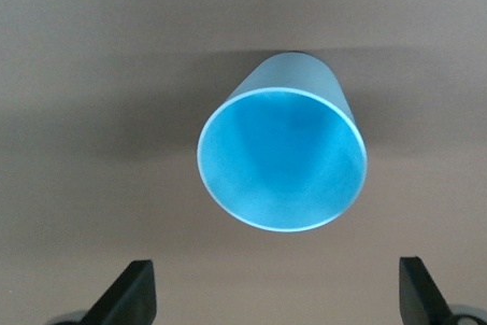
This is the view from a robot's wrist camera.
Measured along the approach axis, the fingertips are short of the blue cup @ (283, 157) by 9.1 cm.
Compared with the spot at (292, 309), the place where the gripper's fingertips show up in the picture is higher.
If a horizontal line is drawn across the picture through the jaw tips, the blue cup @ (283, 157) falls above it.
